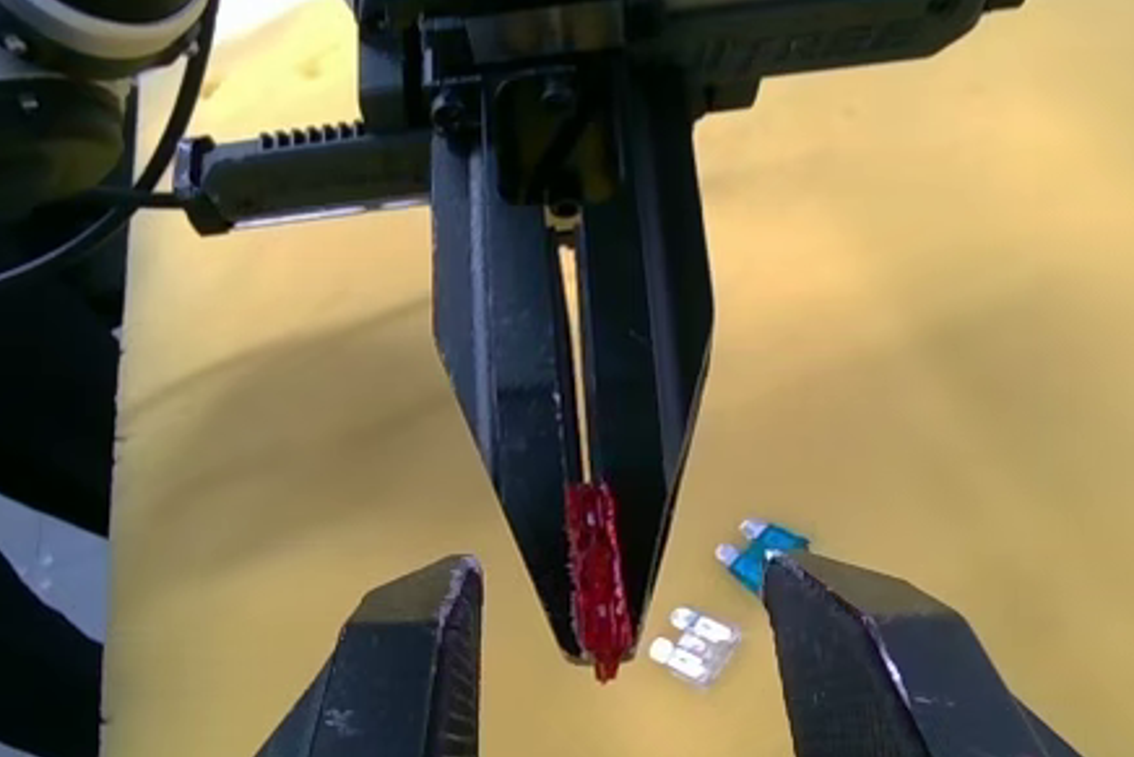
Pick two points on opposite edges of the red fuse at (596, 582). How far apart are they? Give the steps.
Actual span ≈ 2.0 cm
Endpoints: (582, 486), (610, 676)
Span in pixels = √((610 - 582)² + (676 - 486)²) = 192 px
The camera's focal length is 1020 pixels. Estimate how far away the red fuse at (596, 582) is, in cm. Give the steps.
Depth = focal length × actual span / span in pixels = 1020 × 2.0 / 192 = 10.6 cm
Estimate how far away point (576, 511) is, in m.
0.105
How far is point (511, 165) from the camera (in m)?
0.121
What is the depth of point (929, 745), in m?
0.066
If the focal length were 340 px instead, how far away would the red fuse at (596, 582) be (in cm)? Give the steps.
Depth = focal length × actual span / span in pixels = 340 × 2.0 / 192 = 3.5 cm
